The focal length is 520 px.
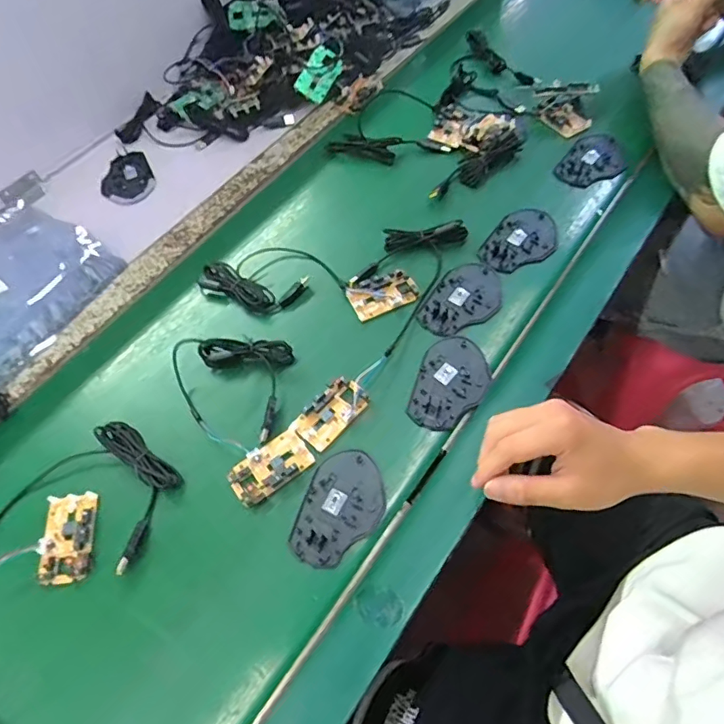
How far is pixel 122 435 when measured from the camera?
51.9 cm

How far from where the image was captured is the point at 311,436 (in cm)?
51.9

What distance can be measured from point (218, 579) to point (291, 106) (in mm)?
681

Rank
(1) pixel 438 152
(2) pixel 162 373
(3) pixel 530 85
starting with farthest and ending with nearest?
(3) pixel 530 85 > (1) pixel 438 152 > (2) pixel 162 373

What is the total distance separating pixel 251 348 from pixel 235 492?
0.507ft

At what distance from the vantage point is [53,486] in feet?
1.678

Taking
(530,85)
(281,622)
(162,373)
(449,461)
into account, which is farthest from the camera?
(530,85)

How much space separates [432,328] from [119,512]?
36.8 centimetres

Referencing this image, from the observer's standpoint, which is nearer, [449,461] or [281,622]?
[281,622]

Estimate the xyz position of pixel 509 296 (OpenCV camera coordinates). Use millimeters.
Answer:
(170, -75, 595)

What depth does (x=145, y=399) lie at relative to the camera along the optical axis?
56.1cm

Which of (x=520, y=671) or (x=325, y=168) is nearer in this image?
(x=520, y=671)

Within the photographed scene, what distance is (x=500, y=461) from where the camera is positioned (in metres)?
0.390

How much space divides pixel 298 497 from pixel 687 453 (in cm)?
32.6

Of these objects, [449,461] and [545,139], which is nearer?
[449,461]

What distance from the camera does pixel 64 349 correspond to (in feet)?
1.966

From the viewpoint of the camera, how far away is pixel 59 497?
0.503 m

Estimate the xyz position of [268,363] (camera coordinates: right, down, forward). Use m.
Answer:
(-0.101, 0.001, 0.561)

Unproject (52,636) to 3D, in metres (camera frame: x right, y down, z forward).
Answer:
(-0.269, 0.238, 0.450)

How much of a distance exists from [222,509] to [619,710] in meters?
0.399

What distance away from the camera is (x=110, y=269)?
2.124ft

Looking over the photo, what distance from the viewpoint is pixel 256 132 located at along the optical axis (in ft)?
2.608

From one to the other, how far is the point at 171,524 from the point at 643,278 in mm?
778
